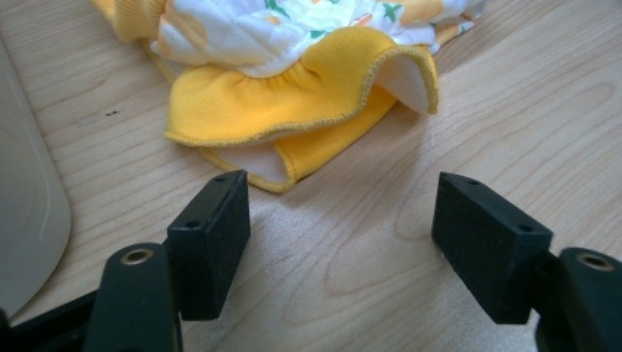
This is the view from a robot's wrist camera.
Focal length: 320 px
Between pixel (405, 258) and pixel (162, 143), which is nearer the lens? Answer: Pixel (405, 258), it seems.
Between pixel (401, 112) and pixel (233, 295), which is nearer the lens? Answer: Pixel (233, 295), it seems.
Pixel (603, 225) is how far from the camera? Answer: Looks like 108 millimetres.
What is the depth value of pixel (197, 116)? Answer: Approximately 109 millimetres.
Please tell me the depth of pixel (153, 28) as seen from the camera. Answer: 117 millimetres from the camera.
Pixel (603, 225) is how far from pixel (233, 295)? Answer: roughly 126 millimetres
